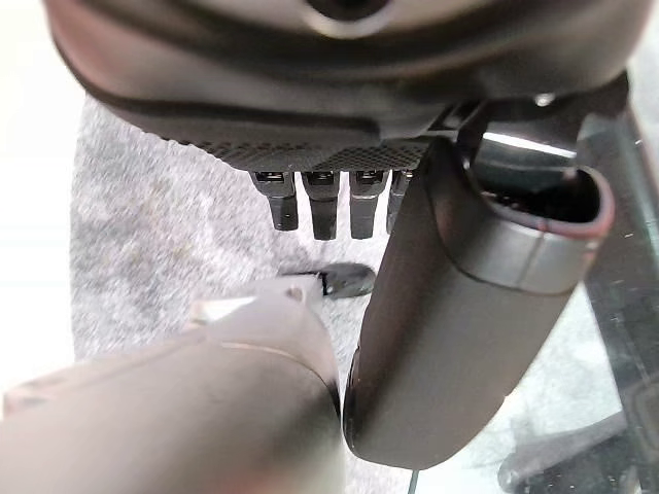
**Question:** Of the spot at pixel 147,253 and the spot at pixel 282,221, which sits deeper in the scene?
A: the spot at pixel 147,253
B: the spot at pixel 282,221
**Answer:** A

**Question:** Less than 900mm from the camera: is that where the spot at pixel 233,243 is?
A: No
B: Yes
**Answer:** B

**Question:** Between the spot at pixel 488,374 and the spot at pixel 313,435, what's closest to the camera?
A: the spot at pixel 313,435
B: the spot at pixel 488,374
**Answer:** B

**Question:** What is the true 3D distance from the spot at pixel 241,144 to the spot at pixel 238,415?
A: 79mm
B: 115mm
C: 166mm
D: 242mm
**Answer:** A

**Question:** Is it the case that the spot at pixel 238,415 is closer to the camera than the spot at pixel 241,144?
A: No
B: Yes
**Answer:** A

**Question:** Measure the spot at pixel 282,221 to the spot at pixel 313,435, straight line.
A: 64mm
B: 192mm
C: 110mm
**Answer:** C

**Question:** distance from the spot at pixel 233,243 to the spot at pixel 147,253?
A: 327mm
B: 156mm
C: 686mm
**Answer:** B

